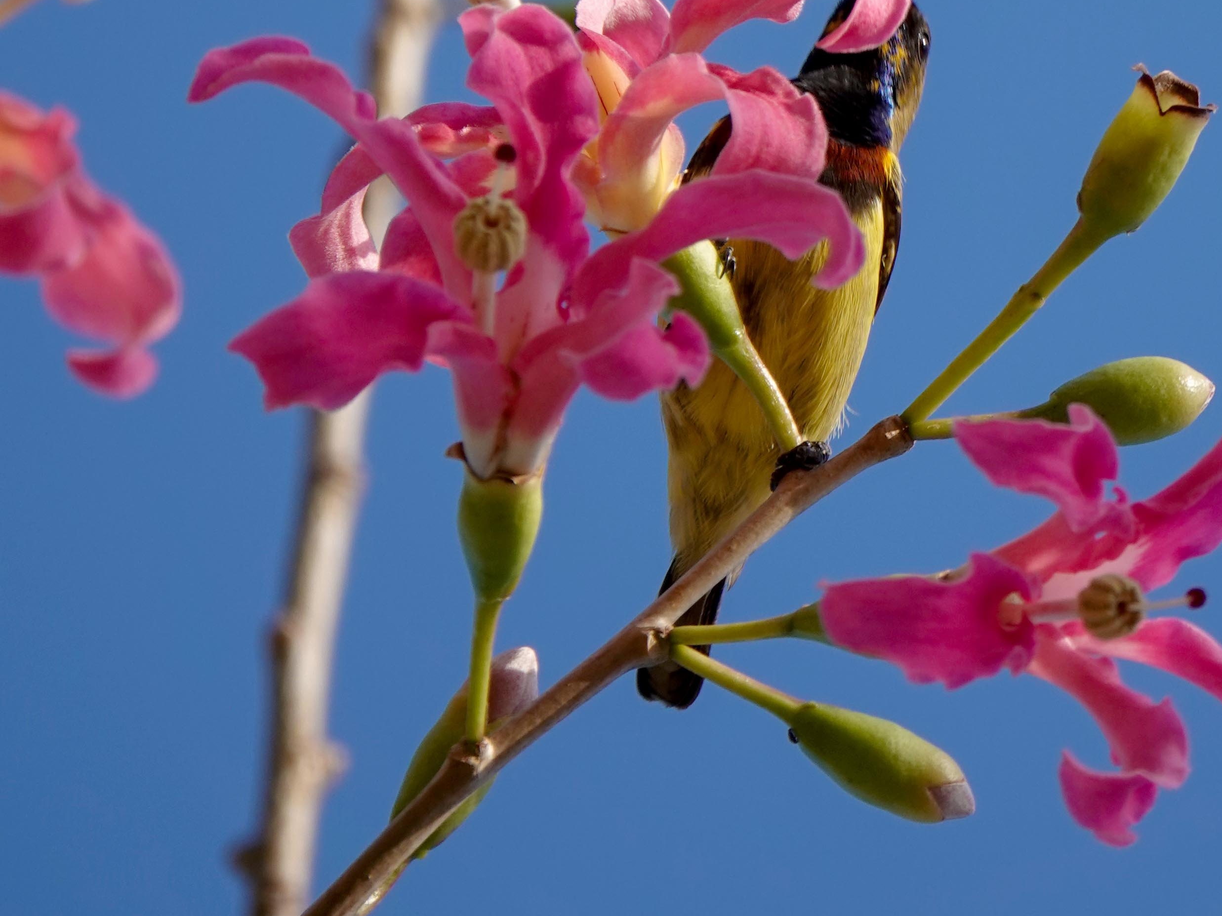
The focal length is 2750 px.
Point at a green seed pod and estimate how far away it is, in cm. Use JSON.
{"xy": [450, 732], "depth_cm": 33.3}
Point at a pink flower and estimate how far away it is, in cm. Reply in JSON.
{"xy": [488, 234], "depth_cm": 29.7}
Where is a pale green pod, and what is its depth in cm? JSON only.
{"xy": [1133, 398], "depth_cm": 34.5}
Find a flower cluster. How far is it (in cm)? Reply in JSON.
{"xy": [1107, 589], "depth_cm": 29.9}
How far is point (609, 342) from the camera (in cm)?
28.7
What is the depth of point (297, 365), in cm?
28.8
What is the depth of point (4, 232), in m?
0.258
